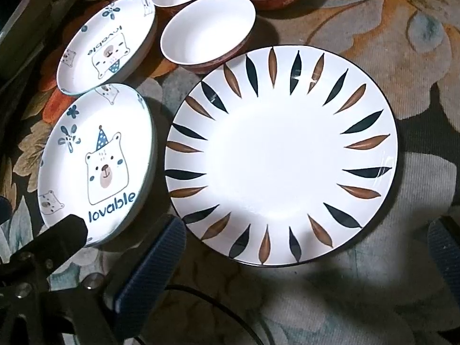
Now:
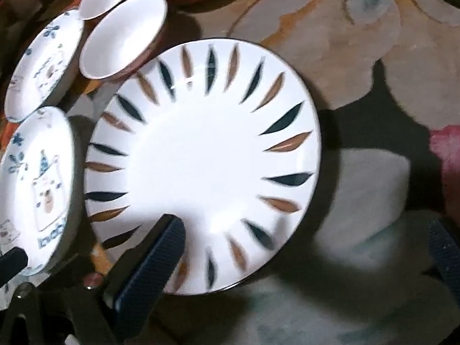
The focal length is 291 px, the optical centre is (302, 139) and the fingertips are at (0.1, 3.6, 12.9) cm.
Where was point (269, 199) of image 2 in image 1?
[349, 188]
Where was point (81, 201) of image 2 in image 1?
[155, 177]
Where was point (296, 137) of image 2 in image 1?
[374, 138]
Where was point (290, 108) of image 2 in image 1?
[369, 114]
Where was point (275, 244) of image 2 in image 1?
[357, 224]
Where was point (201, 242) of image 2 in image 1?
[281, 222]
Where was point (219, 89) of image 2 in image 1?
[303, 91]
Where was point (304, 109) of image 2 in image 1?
[382, 115]
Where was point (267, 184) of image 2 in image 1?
[347, 175]
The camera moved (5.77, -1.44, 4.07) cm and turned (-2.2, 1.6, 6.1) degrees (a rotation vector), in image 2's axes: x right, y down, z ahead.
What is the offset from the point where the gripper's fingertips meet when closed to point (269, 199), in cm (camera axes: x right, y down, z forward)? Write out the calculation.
Match in image 1: (349, 188)
Lens distortion: small
With the camera's turn undone = (349, 188) rotated by (2.2, -1.6, -6.1) degrees = (345, 172)
Shift in x = 345 - 269 = 76 px
Pixels from centre = 345 - 302 = 43 px
Depth = (focal length * move right - pixels from centre * move ahead) / shift = (291 * 5.77 - 43 * 4.07) / 76 = (1679.07 - 175.01) / 76 = 1504.06 / 76 = 19.8 cm
Right of the camera = (x - centre x) * depth / focal length = (269 - 302) * 19.8 / 291 = -2.2 cm
Down from the camera = (y - centre y) * depth / focal length = (199 - 139) * 19.8 / 291 = 4.1 cm
Offset = (right, down, depth) - fingertips = (-2.2, 4.1, 19.8) - (0.1, 3.6, 12.9) = (-2.3, 0.5, 6.9) cm
Between the fingers? no
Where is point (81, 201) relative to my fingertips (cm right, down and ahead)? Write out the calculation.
Match in image 1: (155, 177)
Lens distortion: too large to triangulate
Depth by eye: about 20.5 cm
Right of the camera: about -20.1 cm
Down from the camera: about 5.6 cm
Offset = (right, down, depth) - fingertips = (-20.1, 5.6, 20.5) - (0.1, 3.6, 12.9) = (-20.2, 2.0, 7.6) cm
Between the fingers? no
